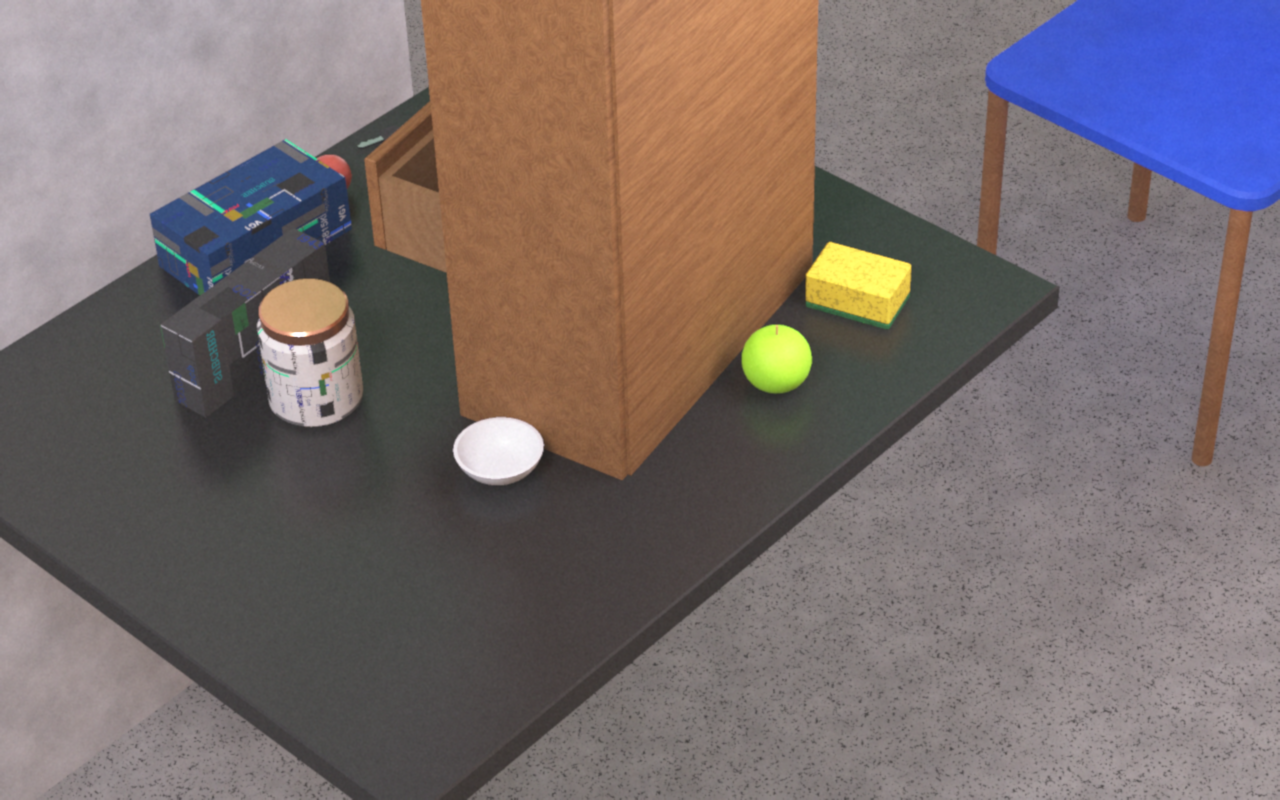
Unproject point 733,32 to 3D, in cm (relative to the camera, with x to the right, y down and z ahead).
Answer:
(7.8, -30.7, 218.7)

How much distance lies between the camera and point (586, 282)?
217.6 centimetres

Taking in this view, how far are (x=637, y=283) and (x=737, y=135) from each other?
0.571 feet

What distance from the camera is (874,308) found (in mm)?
2439

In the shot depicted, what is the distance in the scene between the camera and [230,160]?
2.913 m

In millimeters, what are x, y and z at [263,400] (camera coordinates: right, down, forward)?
(-345, 0, 2398)

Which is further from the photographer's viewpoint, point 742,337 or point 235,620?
point 742,337

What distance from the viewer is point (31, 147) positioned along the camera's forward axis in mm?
2679

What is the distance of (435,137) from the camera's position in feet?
7.117

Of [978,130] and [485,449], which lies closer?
[485,449]

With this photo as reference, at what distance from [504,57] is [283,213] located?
50.2 cm

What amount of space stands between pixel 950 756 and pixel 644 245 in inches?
46.94

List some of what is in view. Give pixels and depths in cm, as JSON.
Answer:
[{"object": "jar", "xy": [310, 353], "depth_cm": 230.4}]

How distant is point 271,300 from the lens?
2.330 meters

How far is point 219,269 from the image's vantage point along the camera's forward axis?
2.477 meters

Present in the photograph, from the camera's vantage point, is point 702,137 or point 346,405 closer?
point 702,137

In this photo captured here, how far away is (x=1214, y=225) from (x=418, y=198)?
195.7 centimetres

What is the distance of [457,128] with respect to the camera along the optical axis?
214.8cm
